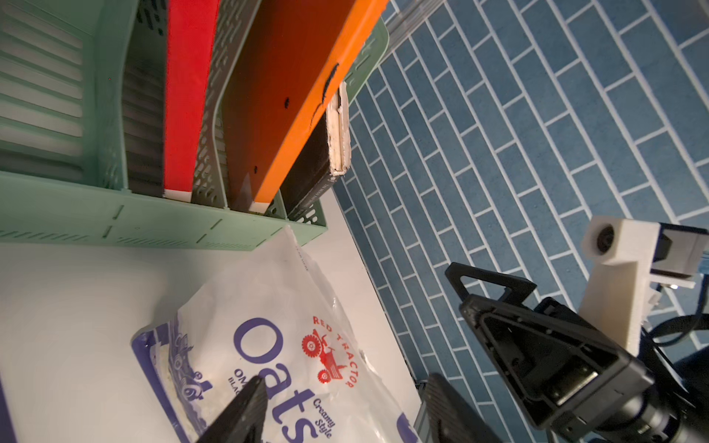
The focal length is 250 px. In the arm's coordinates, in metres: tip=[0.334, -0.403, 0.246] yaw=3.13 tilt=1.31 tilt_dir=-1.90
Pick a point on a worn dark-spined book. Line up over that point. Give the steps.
Worn dark-spined book: at (321, 165)
Where the gripper would land: (139, 421)
Gap right in the image ≈ 0.013 m
Gap up in the image ≈ 0.180 m
Image right, in the arm's axes = (cos(yaw), sin(yaw)) = (cos(3.13), sin(3.13)) = (-1.000, 0.012)
Image up, in the arm's axes = (-sin(yaw), cos(yaw)) = (-0.012, -1.000)
Move = gap right × image right + gap up × image up = 0.013 × (-1.000, 0.012) + 0.180 × (-0.012, -1.000) = (-0.015, -0.180) m
Goal = tip + move = (0.334, -0.403) + (-0.015, -0.180) = (0.319, -0.583) m
Distance to move = √((-0.015)² + (-0.180)²) = 0.181 m
Already lined up (within 0.02 m)? 0.181 ≥ 0.02, so no
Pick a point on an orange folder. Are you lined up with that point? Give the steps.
Orange folder: at (306, 37)
Where the gripper would land: (139, 421)
Gap right in the image ≈ -0.060 m, ignoring height (the point only appears right of the landing spot because of the viewpoint)
Gap up in the image ≈ 0.190 m
Image right, in the arm's axes = (cos(yaw), sin(yaw)) = (cos(3.13), sin(3.13)) = (-1.000, 0.012)
Image up, in the arm's axes = (-sin(yaw), cos(yaw)) = (-0.012, -1.000)
Move = gap right × image right + gap up × image up = -0.060 × (-1.000, 0.012) + 0.190 × (-0.012, -1.000) = (0.058, -0.191) m
Goal = tip + move = (0.334, -0.403) + (0.058, -0.191) = (0.392, -0.594) m
Distance to move = √(0.058² + (-0.191)²) = 0.200 m
Lined up (within 0.02 m)? 0.200 ≥ 0.02, so no
